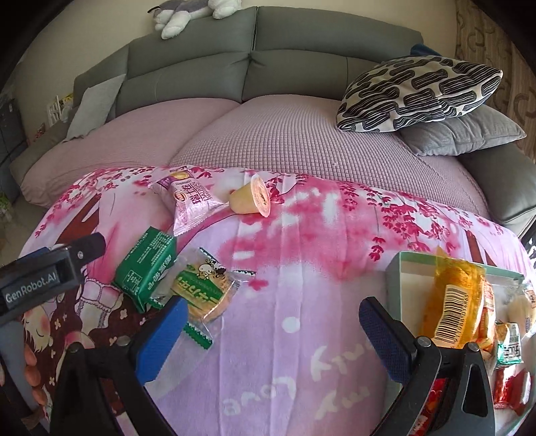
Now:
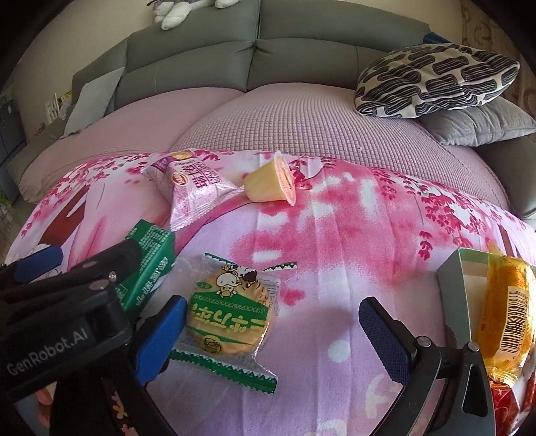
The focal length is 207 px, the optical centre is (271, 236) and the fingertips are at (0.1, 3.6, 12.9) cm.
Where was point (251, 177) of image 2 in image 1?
[235, 194]
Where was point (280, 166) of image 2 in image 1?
[257, 186]
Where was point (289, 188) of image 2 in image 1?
[264, 204]
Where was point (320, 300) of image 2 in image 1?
[280, 287]
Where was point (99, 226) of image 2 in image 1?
[114, 231]
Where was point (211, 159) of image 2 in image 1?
[205, 176]
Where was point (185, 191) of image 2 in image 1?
[184, 206]
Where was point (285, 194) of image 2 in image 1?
[259, 208]
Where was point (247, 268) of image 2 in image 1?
[221, 265]
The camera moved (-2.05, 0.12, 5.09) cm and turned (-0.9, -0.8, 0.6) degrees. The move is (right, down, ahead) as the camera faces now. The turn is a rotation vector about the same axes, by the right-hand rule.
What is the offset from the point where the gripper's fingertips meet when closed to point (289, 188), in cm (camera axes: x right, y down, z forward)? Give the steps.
Same point in image 1: (264, 204)
Lens distortion: too large to triangulate
Estimated depth ≈ 16.8 cm
Right of the camera = (x - centre x) · depth / focal length = (289 - 271) · 16.8 / 207 = 1.5 cm
Down from the camera = (y - centre y) · depth / focal length = (188 - 236) · 16.8 / 207 = -3.9 cm
Offset = (right, down, depth) - fingertips = (1.5, -3.9, 16.8) - (0.1, 3.6, 12.9) = (1.4, -7.5, 3.9) cm
Would the fingertips close on that exact spot? no
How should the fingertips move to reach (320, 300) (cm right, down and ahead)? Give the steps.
Same point in image 1: (280, 287)
Lens distortion: too large to triangulate
Estimated depth ≈ 12.1 cm
Right of the camera ≈ 3.0 cm
Down from the camera ≈ 3.9 cm
Offset = (right, down, depth) - fingertips = (3.0, 3.9, 12.1) - (0.1, 3.6, 12.9) = (2.9, 0.3, -0.8) cm
Would the fingertips close on that exact spot? maybe
